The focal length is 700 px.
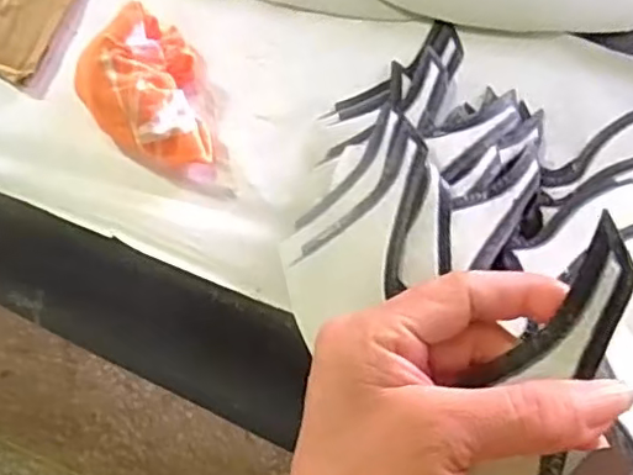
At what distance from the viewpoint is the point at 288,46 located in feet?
1.358

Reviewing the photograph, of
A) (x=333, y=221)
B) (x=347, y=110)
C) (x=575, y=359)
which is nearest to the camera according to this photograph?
(x=575, y=359)

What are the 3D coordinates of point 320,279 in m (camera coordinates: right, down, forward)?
(0.001, 0.021, 0.355)

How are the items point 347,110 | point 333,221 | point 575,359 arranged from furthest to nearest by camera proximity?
point 347,110 → point 333,221 → point 575,359

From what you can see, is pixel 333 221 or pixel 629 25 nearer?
pixel 333 221

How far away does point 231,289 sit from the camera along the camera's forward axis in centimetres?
38.2

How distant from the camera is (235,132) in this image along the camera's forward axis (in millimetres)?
401

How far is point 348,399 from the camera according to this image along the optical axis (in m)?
0.221

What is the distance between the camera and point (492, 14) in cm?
41.9

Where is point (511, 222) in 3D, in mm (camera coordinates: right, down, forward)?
(99, -8, 369)

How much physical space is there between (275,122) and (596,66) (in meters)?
0.188

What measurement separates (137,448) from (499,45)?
2.964 feet

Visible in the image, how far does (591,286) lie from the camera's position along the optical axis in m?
0.229

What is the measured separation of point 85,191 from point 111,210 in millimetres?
20

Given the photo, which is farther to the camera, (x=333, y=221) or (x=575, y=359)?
(x=333, y=221)

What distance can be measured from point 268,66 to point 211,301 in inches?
5.57

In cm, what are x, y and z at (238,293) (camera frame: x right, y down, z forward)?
(-4.3, 3.0, 38.2)

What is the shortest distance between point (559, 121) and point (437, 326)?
0.226m

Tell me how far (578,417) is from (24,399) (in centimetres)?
108.2

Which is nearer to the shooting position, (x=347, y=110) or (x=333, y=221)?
(x=333, y=221)

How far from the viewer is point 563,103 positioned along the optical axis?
1.347 feet

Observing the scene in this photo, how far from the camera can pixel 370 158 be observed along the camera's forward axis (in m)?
0.373

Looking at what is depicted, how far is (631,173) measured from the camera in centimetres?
39.4
